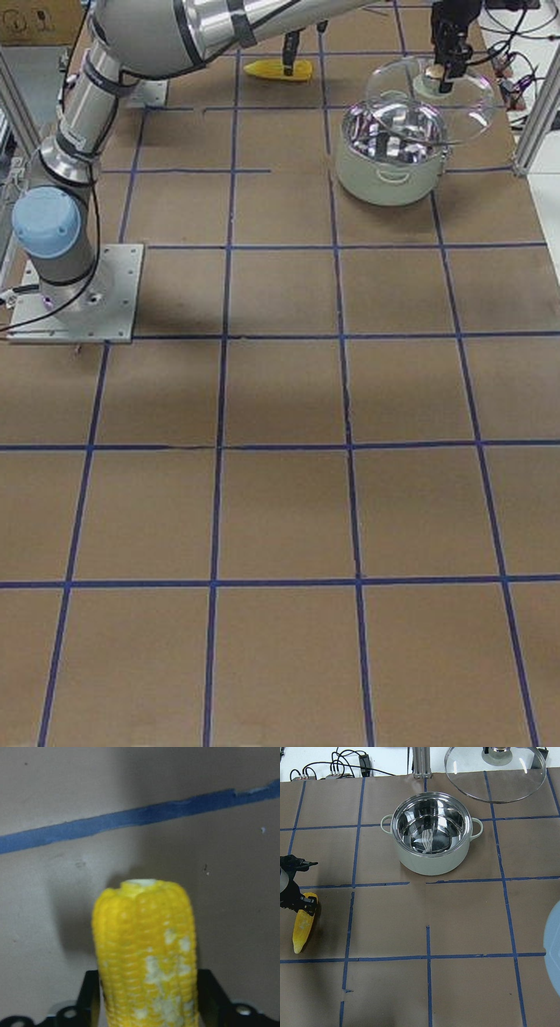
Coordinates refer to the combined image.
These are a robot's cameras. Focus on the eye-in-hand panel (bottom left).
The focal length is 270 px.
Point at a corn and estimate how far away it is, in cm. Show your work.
Position in the image: (142, 939)
Edge pixels: (96, 955), (195, 952)
Apparent size = sqrt((195 - 96)^2 + (955 - 952)^2) = 99 px
Real size ≈ 4.9 cm
Depth = focal length * real size / apparent size = 270 * 4.9 / 99 = 13.4 cm
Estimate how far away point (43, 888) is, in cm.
16.2
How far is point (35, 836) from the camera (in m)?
0.156
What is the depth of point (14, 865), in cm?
15.9
